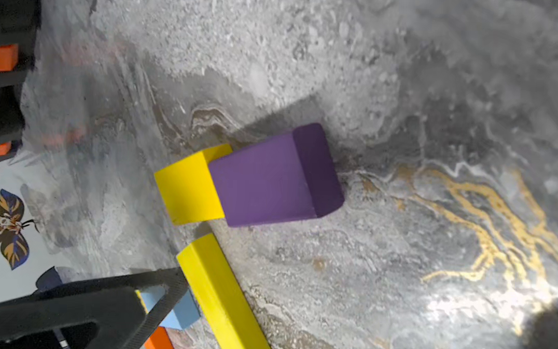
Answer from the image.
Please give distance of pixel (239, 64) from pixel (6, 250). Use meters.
0.79 meters.
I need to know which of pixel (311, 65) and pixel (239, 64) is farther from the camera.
Pixel (239, 64).
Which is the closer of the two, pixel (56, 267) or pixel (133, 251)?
Pixel (133, 251).
